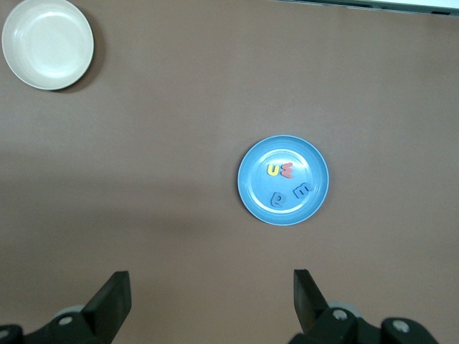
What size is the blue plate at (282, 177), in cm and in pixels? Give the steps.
Actual span: about 19.6 cm
Opposite edges: (283, 135), (283, 225)
Span in pixels = 225 - 135 = 90 px
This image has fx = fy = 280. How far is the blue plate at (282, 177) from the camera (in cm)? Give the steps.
Depth = focal length * actual span / span in pixels = 280 * 19.6 / 90 = 61.0 cm
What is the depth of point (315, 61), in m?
0.610
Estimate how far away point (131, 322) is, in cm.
65.1
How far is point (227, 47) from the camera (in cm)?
61.2
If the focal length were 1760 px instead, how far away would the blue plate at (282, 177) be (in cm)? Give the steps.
Depth = focal length * actual span / span in pixels = 1760 * 19.6 / 90 = 383.3 cm
